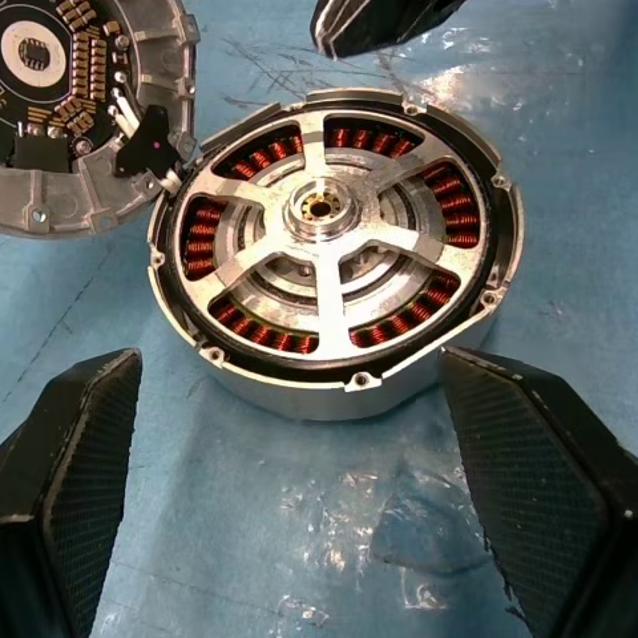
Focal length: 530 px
Input: Suppose two copies of the lid slid sideways at the same speed in opposite directions. Which way, right or left, is the one that exits the photo last going?
Output: right
Input: To push the lid off the farther of the photo's left and right edges, which side of it do I poke, right or left?
Output: left
